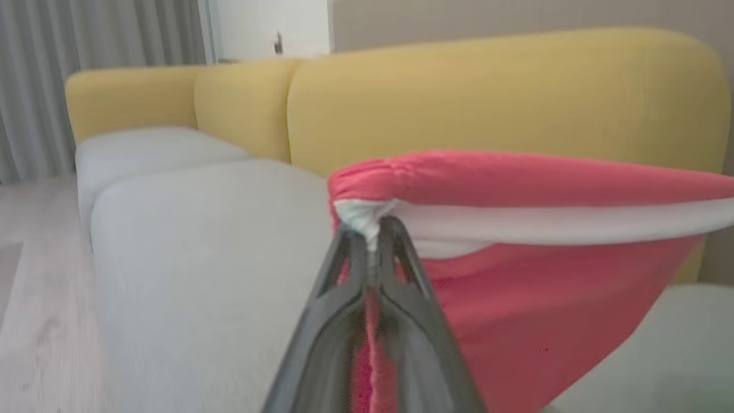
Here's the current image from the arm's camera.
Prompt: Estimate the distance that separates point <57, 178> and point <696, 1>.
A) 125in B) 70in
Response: A

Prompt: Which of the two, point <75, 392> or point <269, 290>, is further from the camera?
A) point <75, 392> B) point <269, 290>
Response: A

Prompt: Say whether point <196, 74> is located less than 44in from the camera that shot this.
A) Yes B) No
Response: B

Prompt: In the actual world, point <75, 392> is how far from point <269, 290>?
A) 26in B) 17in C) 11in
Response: A

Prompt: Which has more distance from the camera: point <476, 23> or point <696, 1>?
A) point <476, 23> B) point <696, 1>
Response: A

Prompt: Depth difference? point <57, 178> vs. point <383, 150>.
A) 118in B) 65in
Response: B

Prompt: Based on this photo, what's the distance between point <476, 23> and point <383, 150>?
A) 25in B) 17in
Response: B

